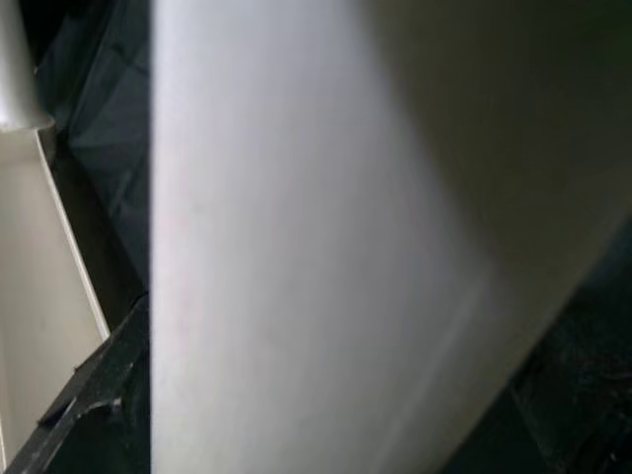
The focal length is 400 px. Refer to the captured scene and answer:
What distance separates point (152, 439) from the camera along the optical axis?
71 mm

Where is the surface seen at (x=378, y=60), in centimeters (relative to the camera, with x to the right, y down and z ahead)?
(1.4, -3.8, 8.9)

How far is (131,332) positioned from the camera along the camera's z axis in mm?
71

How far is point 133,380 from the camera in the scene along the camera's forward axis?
2.61 inches

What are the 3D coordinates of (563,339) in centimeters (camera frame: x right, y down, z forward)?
(4.8, 2.0, 7.7)

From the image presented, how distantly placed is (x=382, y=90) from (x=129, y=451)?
86mm

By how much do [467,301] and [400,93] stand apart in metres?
0.054

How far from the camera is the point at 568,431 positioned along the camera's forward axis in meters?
0.069

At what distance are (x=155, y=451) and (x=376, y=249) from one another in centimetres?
5.7

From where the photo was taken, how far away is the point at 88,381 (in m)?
0.064

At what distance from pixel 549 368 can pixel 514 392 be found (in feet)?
0.034

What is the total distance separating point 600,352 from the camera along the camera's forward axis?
0.067 meters

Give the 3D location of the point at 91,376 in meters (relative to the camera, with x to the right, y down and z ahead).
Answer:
(-0.036, 0.023, 0.065)

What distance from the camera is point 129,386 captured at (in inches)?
2.59

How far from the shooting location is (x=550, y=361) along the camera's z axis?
7.2 cm

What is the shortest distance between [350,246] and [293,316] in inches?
0.83

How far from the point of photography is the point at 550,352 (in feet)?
0.243
